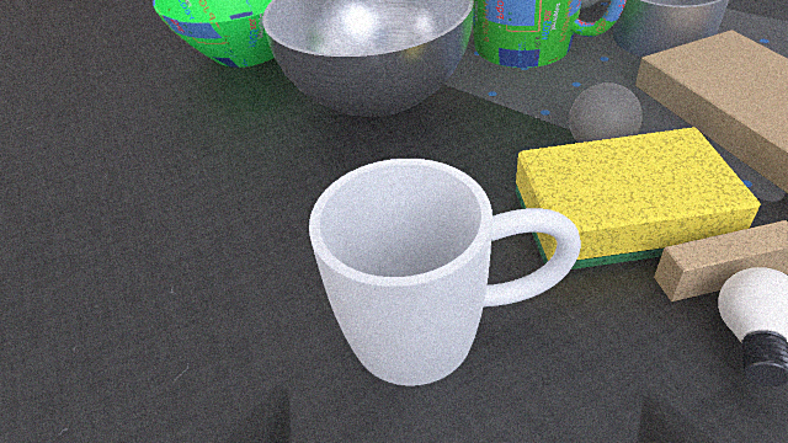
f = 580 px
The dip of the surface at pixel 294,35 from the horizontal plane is 69°.
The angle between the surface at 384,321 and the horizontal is 88°.
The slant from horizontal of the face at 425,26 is 58°.
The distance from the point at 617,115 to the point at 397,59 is 0.133 m.
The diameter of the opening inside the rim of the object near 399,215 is 0.064 m.
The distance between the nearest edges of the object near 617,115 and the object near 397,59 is 0.079 m.
